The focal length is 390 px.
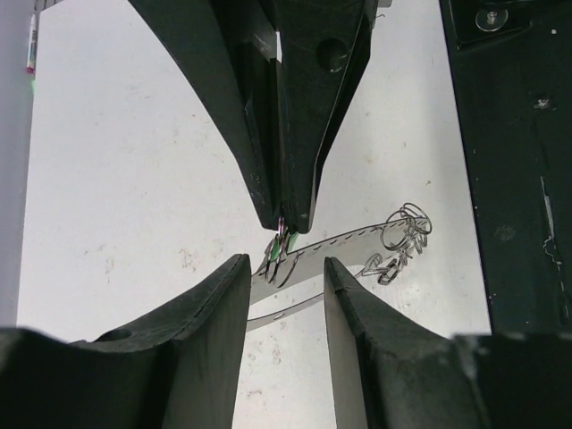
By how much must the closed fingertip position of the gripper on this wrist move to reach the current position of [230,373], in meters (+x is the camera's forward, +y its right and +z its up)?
(-0.041, -0.016, -0.026)

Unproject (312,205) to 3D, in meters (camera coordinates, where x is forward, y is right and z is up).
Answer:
(0.144, 0.010, 0.003)

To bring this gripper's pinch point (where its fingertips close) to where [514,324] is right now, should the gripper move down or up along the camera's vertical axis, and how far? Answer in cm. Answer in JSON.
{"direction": "down", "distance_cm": 8.2}

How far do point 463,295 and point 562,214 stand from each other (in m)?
0.115

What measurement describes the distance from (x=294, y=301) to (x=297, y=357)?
6.1 cm

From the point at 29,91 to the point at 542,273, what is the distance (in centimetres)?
89.3

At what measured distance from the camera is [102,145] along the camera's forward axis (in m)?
0.626

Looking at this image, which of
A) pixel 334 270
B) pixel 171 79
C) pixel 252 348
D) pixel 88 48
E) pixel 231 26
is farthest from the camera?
pixel 88 48

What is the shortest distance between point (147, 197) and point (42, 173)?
0.837 feet

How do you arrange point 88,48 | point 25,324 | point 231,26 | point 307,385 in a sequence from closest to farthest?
1. point 231,26
2. point 307,385
3. point 25,324
4. point 88,48

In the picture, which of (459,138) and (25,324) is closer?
(459,138)

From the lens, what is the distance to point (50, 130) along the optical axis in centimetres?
69.2

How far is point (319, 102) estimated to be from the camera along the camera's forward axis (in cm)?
10.8

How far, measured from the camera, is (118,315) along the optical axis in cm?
55.3

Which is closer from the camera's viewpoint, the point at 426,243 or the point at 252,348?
the point at 426,243

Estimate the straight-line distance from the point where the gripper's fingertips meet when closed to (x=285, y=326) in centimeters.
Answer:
31.1

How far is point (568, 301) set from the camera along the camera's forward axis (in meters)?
0.327

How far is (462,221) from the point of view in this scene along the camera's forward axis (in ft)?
1.241

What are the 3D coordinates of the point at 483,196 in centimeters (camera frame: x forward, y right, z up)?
(37.3, 19.5, 1.8)

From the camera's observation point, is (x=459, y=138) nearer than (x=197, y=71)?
No

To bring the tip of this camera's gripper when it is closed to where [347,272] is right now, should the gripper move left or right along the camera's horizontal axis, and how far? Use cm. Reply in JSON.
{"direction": "right", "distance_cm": 1.9}

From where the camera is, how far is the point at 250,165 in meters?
0.132

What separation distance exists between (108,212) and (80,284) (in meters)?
0.118

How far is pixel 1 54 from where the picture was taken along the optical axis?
736mm

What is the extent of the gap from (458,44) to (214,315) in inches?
16.74

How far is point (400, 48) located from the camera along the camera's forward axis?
436 mm

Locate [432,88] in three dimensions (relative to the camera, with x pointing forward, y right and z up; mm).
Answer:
(413, 159, 137)
